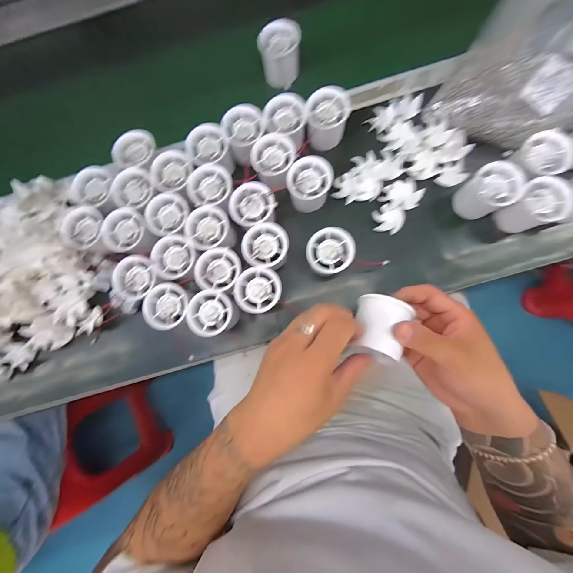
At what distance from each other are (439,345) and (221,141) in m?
0.358

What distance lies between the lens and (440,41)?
54.5cm

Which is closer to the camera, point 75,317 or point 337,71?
point 75,317

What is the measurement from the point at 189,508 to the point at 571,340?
1813 mm

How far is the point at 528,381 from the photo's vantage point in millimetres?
1437

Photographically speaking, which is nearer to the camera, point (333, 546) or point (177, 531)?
point (333, 546)

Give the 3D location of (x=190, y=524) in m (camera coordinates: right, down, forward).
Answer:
(-0.093, 0.231, 0.241)

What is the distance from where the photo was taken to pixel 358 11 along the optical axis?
0.570 metres

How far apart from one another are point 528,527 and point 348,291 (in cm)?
29.8

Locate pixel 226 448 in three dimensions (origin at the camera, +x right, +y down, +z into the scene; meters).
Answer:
(-0.054, 0.146, 0.225)

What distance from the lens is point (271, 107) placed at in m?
0.335

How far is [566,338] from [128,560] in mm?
1864

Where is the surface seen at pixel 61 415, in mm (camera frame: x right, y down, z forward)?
(-569, 327, 631)

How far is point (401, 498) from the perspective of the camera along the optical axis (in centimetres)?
24.0

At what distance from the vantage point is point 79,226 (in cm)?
33.8

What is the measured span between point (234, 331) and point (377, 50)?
2.425ft

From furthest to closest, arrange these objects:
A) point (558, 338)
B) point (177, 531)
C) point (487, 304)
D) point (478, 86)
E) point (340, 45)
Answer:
1. point (487, 304)
2. point (558, 338)
3. point (340, 45)
4. point (478, 86)
5. point (177, 531)

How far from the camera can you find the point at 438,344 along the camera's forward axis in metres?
0.214

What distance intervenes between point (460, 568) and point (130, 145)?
1.828 ft

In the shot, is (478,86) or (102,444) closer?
(478,86)

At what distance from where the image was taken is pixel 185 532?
0.240 meters

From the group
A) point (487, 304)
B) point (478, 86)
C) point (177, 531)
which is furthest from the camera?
point (487, 304)

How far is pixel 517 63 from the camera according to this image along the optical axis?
304 millimetres
